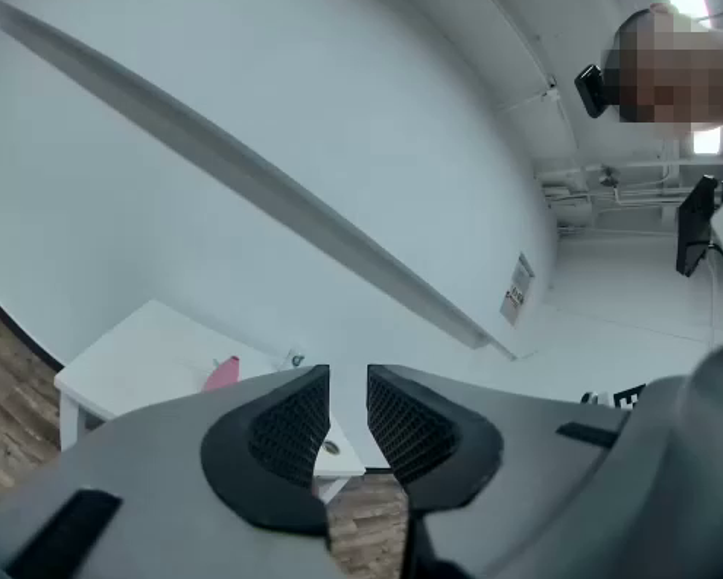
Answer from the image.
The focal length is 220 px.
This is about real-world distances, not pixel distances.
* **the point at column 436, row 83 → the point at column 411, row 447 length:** 64 inches
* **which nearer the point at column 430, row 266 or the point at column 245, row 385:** The point at column 245, row 385
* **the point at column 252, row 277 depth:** 37 inches
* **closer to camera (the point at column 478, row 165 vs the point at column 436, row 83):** The point at column 436, row 83
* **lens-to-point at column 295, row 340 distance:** 42 inches
